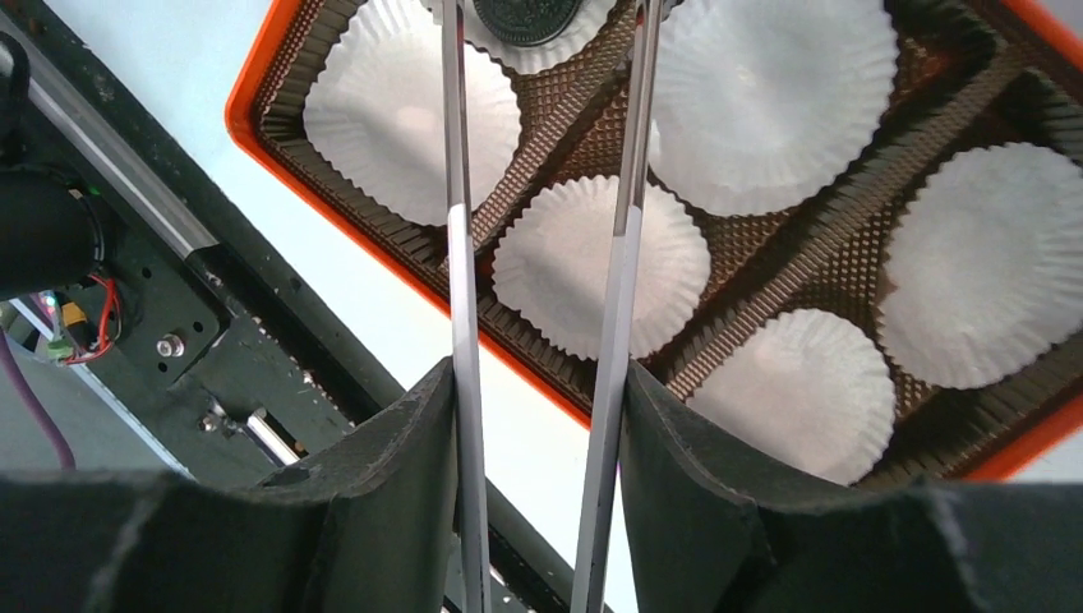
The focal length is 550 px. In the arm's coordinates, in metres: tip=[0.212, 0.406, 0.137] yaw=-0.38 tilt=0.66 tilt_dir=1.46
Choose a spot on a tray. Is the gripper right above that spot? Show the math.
Tray: pixel (990, 60)
Going straight down, the gripper lands at: (590, 283)
Gap right in the picture ≈ 0.132 m
Gap up in the picture ≈ 0.086 m
Picture right, in the arm's axes = (cos(yaw), sin(yaw)) = (cos(-0.38), sin(-0.38)) = (0.929, -0.371)
Picture up, in the arm's axes = (-sin(yaw), cos(yaw)) = (0.371, 0.929)
Move = gap right * picture right + gap up * picture up = 0.132 * (0.929, -0.371) + 0.086 * (0.371, 0.929) = (0.155, 0.031) m
New position = tip + move = (0.212, 0.406) + (0.155, 0.031) = (0.367, 0.437) m
Distance to move = sqrt(0.155^2 + 0.031^2) = 0.158 m
Lined up (within 0.02 m)? 0.158 >= 0.02, so no
